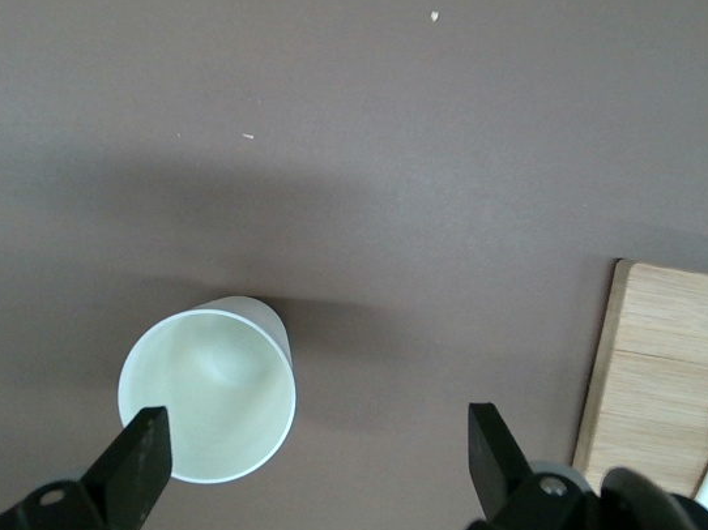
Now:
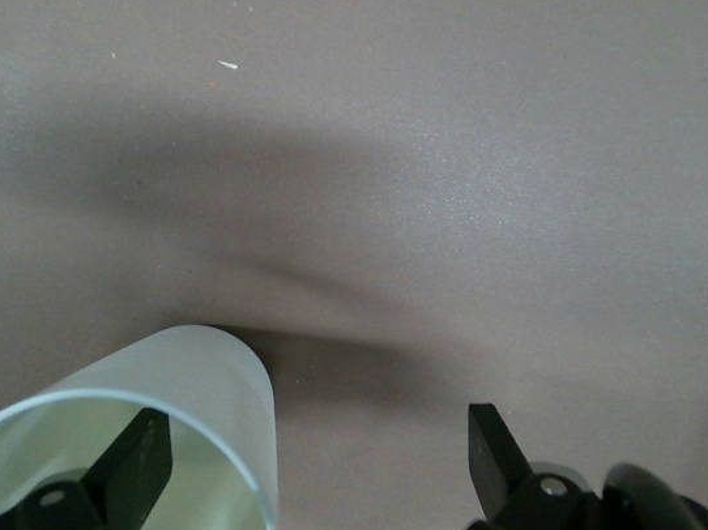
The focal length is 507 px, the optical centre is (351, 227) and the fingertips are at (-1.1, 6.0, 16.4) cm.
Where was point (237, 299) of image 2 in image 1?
[262, 279]
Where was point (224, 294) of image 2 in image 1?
[254, 276]
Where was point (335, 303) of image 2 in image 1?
[330, 280]
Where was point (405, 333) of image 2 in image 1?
[378, 298]
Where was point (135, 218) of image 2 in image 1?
[193, 232]
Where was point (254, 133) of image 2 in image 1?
[270, 178]
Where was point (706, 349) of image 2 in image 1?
[563, 295]
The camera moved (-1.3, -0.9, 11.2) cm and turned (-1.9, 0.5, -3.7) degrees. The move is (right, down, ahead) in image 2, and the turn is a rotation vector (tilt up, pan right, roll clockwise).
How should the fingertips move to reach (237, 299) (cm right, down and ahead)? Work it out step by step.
Match in image 1: (262, 279)
Lens distortion: small
Without the rotation = (262, 279) rotated by (1.9, -0.5, 3.7) degrees = (255, 256)
Parallax in y = 256 - 299 = -43 px
Pixels from centre = 256 - 227 = 29 px
Depth = (focal length * move down - pixels from centre * move ahead) / parallax = (507 * (-0.9) - 29 * 11.2) / (-43) = (-456.3 - 324.8) / (-43) = -781.1 / (-43) = 18.2 cm
Right of the camera = (x - centre x) * depth / focal length = (237 - 351) * 18.2 / 507 = -4.1 cm
Down from the camera = (y - centre y) * depth / focal length = (299 - 227) * 18.2 / 507 = 2.6 cm
Offset = (right, down, depth) - fingertips = (-4.1, 2.6, 18.2) - (-1.1, 6.0, 16.4) = (-3.0, -3.4, 1.8) cm
Is that point where the fingertips would close? no
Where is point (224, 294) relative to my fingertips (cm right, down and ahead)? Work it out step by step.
Match in image 1: (254, 276)
Lens distortion: small
Without the rotation = (254, 276) rotated by (1.9, -0.5, 3.7) degrees = (247, 253)
Parallax in y = 253 - 294 = -41 px
Pixels from centre = 253 - 227 = 26 px
Depth = (focal length * move down - pixels from centre * move ahead) / parallax = (507 * (-0.9) - 26 * 11.2) / (-41) = (-456.3 - 291.2) / (-41) = -747.5 / (-41) = 18.2 cm
Right of the camera = (x - centre x) * depth / focal length = (224 - 351) * 18.2 / 507 = -4.6 cm
Down from the camera = (y - centre y) * depth / focal length = (294 - 227) * 18.2 / 507 = 2.4 cm
Offset = (right, down, depth) - fingertips = (-4.6, 2.4, 18.2) - (-1.1, 6.0, 16.4) = (-3.5, -3.6, 1.8) cm
Is that point where the fingertips would close? no
